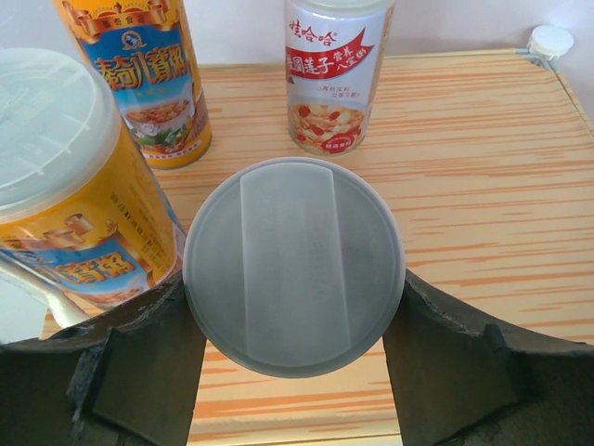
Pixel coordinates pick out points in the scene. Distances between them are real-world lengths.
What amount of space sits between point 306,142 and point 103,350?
0.774ft

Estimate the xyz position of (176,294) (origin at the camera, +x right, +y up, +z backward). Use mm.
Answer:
(-34, -20, -101)

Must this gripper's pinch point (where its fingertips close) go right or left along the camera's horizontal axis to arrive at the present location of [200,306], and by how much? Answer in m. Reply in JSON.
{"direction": "left", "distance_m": 0.027}

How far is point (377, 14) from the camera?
193mm

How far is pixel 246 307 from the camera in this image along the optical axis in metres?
0.106

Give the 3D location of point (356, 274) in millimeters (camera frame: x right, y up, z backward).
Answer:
(17, -16, -109)

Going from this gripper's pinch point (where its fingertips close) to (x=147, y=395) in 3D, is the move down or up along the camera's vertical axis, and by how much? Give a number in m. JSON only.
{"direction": "down", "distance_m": 0.021}

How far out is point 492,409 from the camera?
63 mm

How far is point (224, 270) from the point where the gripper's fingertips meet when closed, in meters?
0.046

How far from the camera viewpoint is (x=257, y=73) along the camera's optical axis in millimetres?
328

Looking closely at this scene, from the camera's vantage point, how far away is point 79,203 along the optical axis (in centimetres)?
11.4

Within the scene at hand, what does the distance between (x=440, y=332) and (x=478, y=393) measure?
18 millimetres

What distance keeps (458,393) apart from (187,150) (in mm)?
242

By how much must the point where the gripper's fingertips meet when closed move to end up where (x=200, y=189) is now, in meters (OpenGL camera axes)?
(-0.072, 0.042, -0.120)

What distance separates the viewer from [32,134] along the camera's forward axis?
0.354 feet

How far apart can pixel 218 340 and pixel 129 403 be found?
0.119 ft

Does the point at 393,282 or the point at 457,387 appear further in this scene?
the point at 393,282

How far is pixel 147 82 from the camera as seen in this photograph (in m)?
0.210

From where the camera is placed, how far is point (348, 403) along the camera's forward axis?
200mm

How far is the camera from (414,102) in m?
0.312

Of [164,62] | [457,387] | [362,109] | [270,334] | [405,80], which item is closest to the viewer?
[457,387]

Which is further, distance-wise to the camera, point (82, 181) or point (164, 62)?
point (164, 62)

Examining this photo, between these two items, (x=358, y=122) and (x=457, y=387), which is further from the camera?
(x=358, y=122)

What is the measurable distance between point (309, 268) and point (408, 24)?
382 millimetres

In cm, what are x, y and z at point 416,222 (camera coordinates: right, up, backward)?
(8.2, 0.0, -25.5)

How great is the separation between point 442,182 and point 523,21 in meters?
0.203

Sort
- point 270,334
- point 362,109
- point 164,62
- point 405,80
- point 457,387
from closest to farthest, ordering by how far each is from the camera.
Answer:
point 457,387 < point 270,334 < point 164,62 < point 362,109 < point 405,80
